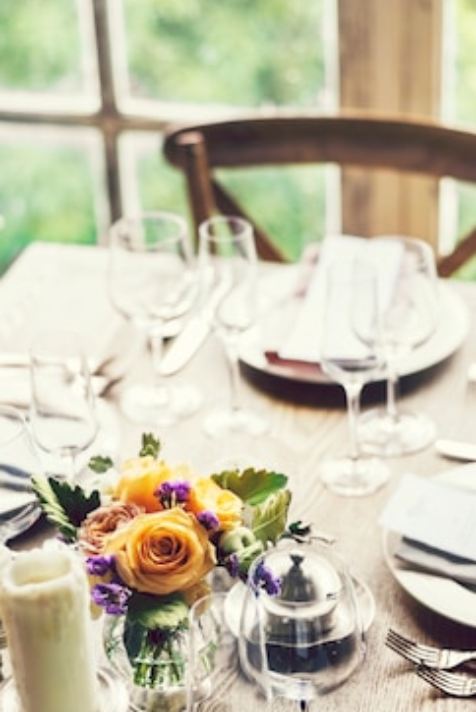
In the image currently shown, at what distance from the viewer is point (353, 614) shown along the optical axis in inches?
41.2

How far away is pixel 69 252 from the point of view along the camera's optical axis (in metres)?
2.09

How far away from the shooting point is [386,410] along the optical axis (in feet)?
5.61

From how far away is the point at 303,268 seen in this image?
194 centimetres

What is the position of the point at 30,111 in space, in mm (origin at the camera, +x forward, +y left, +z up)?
(2748, 379, 447)

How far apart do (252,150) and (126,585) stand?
3.80 feet

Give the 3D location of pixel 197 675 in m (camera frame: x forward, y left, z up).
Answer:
(1.03, 0.03, -0.22)

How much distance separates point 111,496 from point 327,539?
30 centimetres

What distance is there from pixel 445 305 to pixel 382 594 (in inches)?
22.1

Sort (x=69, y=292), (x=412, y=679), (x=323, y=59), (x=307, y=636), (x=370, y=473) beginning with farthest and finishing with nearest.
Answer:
(x=323, y=59) > (x=69, y=292) > (x=370, y=473) > (x=412, y=679) > (x=307, y=636)

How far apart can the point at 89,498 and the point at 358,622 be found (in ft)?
0.95

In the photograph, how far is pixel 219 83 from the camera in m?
2.66

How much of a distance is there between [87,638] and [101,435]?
1.93ft

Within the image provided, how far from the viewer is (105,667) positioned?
1.18 m

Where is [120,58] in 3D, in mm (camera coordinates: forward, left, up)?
(2686, 209, 530)

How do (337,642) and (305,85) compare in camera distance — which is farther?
(305,85)

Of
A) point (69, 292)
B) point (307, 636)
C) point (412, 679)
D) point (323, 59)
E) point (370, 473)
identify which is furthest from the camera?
point (323, 59)

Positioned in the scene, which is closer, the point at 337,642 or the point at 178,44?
the point at 337,642

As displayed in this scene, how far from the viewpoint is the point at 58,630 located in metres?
1.03

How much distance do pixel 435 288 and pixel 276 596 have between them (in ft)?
2.14

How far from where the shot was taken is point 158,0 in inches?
103

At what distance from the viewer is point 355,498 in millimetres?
1548

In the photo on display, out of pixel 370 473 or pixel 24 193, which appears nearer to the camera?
pixel 370 473
